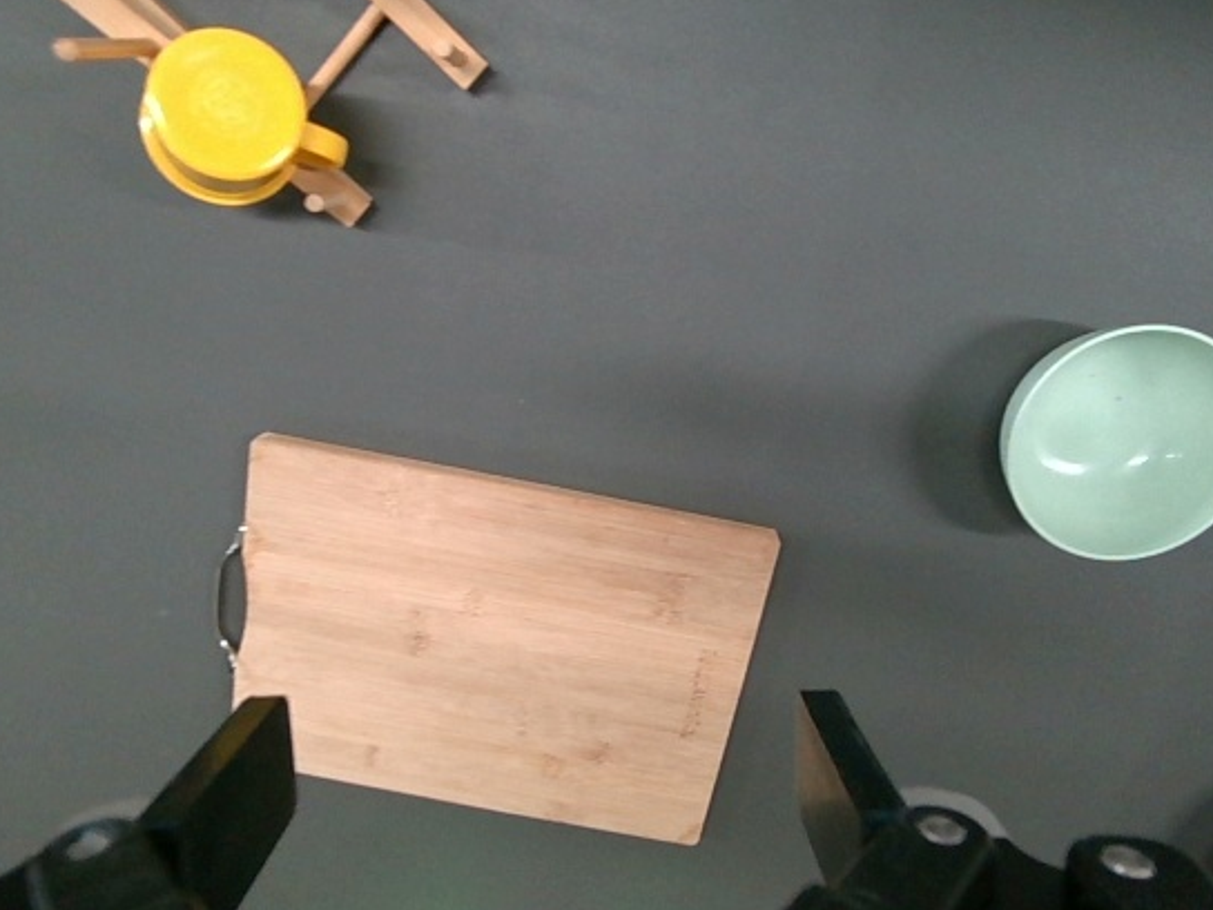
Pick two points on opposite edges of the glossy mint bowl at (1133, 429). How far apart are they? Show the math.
Physical span ~ 13.1 cm
Edges: (1131, 326), (1131, 558)
Span in the image = 558 - 326 = 232 px
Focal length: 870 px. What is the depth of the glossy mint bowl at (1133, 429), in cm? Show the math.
Depth = focal length * physical span / span in the image = 870 * 13.1 / 232 = 49.1 cm
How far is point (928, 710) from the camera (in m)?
0.576
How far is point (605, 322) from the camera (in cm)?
51.3
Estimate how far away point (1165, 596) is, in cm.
54.8
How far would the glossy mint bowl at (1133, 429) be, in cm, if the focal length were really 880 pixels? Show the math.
Depth = focal length * physical span / span in the image = 880 * 13.1 / 232 = 49.7 cm
